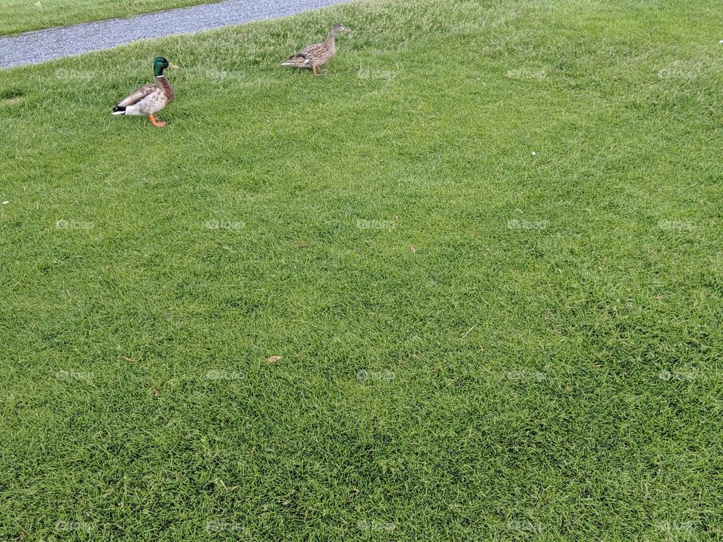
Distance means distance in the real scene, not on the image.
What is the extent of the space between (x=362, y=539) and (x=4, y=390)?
276cm

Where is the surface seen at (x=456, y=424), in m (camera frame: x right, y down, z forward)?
(0.63, 1.02, 3.42)

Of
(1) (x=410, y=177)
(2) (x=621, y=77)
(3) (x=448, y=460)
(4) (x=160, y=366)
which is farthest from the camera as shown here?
(2) (x=621, y=77)

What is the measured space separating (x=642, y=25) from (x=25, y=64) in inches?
416

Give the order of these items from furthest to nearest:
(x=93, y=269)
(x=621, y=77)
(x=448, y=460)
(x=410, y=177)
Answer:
(x=621, y=77), (x=410, y=177), (x=93, y=269), (x=448, y=460)

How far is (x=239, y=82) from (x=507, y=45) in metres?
4.42

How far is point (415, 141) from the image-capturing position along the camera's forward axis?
20.9 ft

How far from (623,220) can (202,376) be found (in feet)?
13.4

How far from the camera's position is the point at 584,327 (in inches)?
157

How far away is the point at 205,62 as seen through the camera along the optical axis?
332 inches

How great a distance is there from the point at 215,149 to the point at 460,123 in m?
3.16

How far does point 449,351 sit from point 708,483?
175cm

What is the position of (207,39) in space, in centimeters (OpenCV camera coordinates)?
(-275, -413, 916)

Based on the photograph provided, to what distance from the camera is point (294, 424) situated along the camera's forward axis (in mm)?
3451

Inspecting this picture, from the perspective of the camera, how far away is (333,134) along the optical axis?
6594mm

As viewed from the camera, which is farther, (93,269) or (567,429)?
(93,269)

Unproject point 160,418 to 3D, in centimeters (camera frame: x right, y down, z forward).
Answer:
(-137, 101, 351)

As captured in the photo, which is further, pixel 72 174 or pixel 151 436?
pixel 72 174

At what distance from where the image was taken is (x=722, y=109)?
21.5ft

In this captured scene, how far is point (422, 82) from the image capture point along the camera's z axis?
770cm

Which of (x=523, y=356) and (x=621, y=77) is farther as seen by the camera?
(x=621, y=77)

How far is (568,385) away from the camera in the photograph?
362cm

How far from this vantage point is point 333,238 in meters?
4.95
